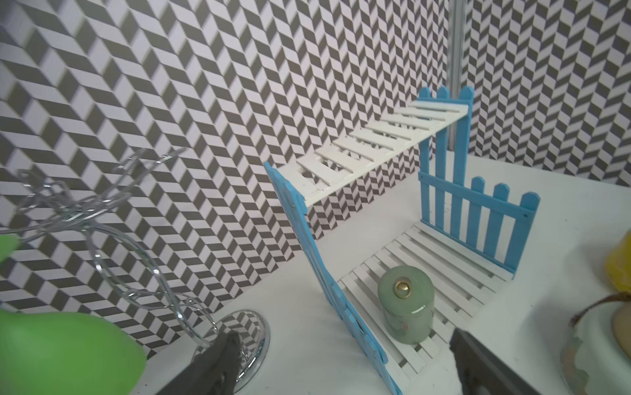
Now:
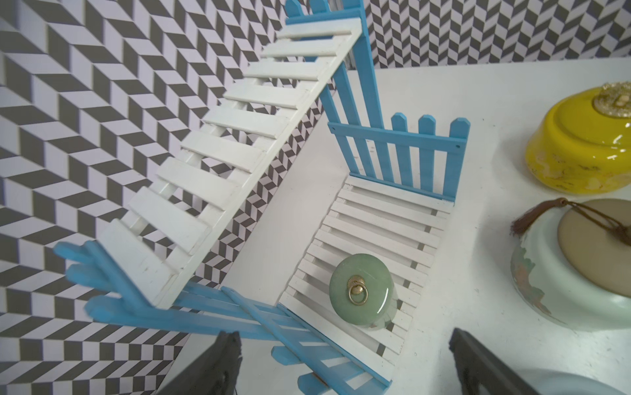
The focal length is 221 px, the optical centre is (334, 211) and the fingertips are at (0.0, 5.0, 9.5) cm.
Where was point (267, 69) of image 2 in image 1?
[396, 118]
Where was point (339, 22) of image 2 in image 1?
[453, 105]
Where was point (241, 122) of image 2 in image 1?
[373, 138]
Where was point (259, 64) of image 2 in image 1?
[391, 115]
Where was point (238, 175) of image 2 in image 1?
[365, 160]
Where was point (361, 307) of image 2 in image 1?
[401, 300]
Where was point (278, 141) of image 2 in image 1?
[394, 152]
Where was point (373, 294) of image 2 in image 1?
[414, 294]
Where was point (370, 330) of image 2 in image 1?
[398, 341]
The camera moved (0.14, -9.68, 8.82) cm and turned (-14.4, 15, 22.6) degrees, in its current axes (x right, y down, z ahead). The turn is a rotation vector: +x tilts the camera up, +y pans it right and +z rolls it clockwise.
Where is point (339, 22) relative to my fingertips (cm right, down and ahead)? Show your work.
Match in image 1: (453, 105)
Lens distortion: small
Corrected for the turn = (453, 105) rotated by (14.4, -15, -22.6) degrees = (338, 7)
Parallax in y = 7 - 22 = -15 px
Pixels from centre = 7 - 211 = -204 px
Depth = (focal length * move down - pixels from centre * move ahead) / parallax = (221 * (-9.68) - (-204) * 8.82) / (-15) = (-2139.28 - (-1799.28)) / (-15) = -340 / (-15) = 22.7 cm
Right of the camera ~ 0.5 cm
Down from the camera ~ -18.2 cm
From the fingertips = (right, down, depth) - fingertips = (0.5, -18.2, 22.7) - (0.0, 5.0, 9.5) = (0.5, -23.2, 13.2) cm
Would closing now pinch that exact spot? no
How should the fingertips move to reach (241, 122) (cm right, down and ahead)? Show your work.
Match in image 1: (373, 138)
Lens distortion: small
Corrected for the turn = (373, 138) rotated by (14.4, -15, -22.6) degrees = (270, 71)
Parallax in y = 71 - 122 = -51 px
Pixels from centre = 71 - 211 = -140 px
Depth = (focal length * move down - pixels from centre * move ahead) / parallax = (221 * (-9.68) - (-140) * 8.82) / (-51) = (-2139.28 - (-1234.8)) / (-51) = -904.48 / (-51) = 17.7 cm
Right of the camera ~ -7.5 cm
Down from the camera ~ -6.7 cm
From the fingertips = (right, down, depth) - fingertips = (-7.5, -6.7, 17.7) - (0.0, 5.0, 9.5) = (-7.5, -11.7, 8.2) cm
Would closing now pinch that exact spot? no
